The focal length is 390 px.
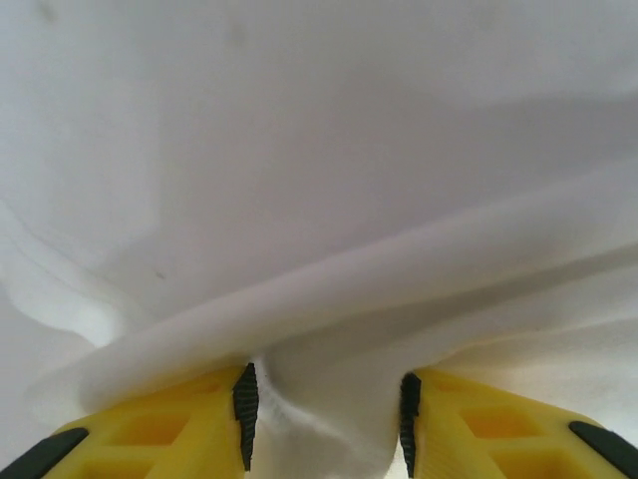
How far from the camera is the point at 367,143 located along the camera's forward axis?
71mm

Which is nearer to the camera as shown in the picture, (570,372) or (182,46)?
(182,46)

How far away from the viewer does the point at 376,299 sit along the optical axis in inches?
3.67

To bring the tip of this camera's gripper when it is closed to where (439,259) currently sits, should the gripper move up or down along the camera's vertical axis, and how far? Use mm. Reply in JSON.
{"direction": "up", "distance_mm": 30}

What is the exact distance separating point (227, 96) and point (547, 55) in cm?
5.5

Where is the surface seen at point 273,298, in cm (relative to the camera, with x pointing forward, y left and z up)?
(9.4, 1.1, -1.4)

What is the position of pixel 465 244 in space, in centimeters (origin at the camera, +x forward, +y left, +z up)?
(8.6, -3.2, -0.1)

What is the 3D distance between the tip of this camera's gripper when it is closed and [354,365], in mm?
11

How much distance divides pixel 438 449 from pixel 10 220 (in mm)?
105

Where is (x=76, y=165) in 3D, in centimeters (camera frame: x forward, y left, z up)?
(8.3, 5.2, 1.6)

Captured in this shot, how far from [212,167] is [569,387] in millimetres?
102

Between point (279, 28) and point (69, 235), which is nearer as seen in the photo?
point (279, 28)

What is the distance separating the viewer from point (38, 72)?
77 millimetres

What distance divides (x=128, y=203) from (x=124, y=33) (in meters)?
0.033

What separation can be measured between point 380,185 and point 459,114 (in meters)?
0.018

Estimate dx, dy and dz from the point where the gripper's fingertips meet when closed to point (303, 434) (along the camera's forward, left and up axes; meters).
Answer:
(0.013, 0.006, -0.018)

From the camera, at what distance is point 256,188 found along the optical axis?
78mm

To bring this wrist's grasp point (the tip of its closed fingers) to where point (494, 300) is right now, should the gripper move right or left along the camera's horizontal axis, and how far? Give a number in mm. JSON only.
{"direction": "right", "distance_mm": 40}

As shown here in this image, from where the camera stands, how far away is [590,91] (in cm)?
6.4

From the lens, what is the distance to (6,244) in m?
0.095

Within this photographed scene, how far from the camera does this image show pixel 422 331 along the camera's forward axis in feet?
0.319

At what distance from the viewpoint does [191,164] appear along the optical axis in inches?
3.09

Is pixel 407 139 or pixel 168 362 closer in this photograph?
pixel 407 139

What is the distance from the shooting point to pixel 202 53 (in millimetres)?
70

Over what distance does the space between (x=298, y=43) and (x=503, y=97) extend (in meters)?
0.036
